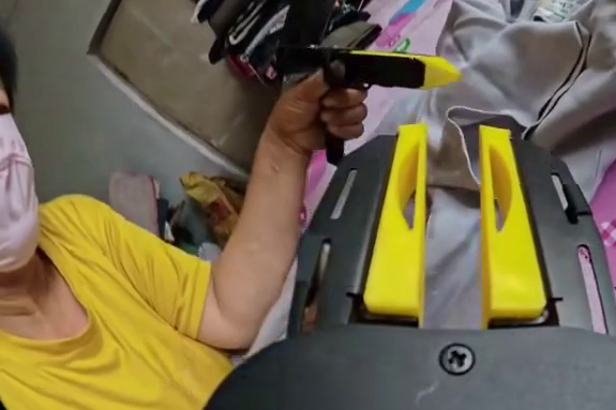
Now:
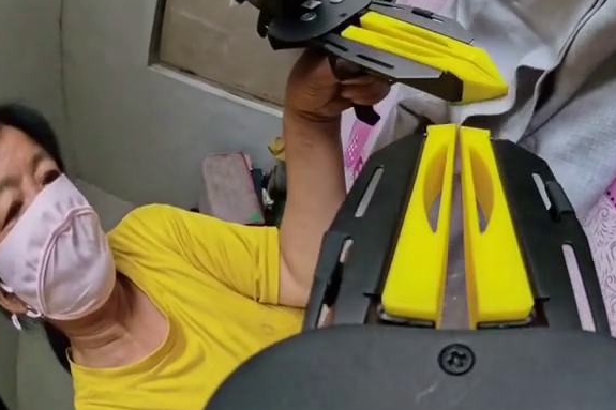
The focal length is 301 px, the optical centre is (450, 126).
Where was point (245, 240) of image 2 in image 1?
[175, 261]
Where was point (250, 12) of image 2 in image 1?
[205, 33]
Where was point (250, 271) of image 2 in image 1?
[174, 295]
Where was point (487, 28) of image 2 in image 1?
[464, 102]
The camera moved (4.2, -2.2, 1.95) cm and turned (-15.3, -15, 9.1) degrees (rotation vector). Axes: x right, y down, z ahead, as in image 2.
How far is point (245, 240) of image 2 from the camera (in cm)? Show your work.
In image 1: (175, 261)
Lens distortion: too large to triangulate
Depth by eye: about 29.7 cm
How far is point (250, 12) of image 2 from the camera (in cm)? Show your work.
In image 1: (205, 33)
Lens distortion: too large to triangulate
Depth by eye: about 159.3 cm
